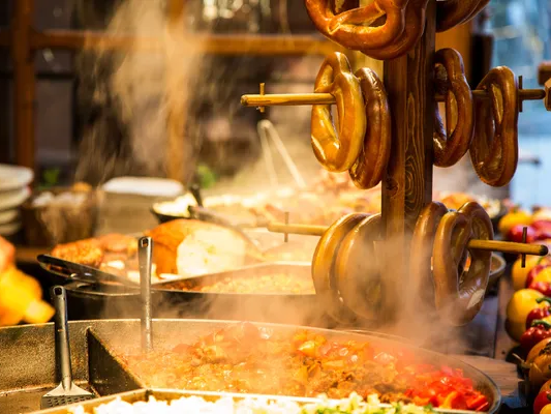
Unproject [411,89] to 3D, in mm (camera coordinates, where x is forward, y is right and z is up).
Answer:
(2128, 377, 324)

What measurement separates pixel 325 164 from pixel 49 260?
1.52m

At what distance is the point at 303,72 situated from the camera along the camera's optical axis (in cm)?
714

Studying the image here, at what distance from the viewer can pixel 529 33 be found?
10064 mm

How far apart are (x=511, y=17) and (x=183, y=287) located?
7991mm

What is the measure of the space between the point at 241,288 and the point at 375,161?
4.48ft

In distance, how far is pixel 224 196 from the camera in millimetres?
5279

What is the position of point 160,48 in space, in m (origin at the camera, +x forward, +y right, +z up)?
(6.57, -0.98, 1.36)

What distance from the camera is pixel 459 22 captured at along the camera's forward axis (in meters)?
2.17

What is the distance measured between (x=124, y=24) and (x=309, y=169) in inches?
83.5

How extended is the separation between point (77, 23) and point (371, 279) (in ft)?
19.6

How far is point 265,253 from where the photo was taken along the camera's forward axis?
3779mm

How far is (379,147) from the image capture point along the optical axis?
206 cm

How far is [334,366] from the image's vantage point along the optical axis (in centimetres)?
223

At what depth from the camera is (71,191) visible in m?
5.49

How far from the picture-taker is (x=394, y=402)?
2.02 m

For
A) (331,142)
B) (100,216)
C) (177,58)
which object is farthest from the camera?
(177,58)

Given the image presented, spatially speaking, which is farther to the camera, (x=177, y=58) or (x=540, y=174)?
(x=540, y=174)

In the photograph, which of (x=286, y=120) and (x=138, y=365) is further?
(x=286, y=120)

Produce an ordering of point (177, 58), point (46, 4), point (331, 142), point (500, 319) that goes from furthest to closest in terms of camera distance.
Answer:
1. point (46, 4)
2. point (177, 58)
3. point (500, 319)
4. point (331, 142)

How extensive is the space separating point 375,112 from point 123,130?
6.18 metres

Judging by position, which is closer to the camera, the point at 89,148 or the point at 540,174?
the point at 89,148

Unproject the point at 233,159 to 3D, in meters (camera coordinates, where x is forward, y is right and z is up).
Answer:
(7.73, -0.43, 0.47)
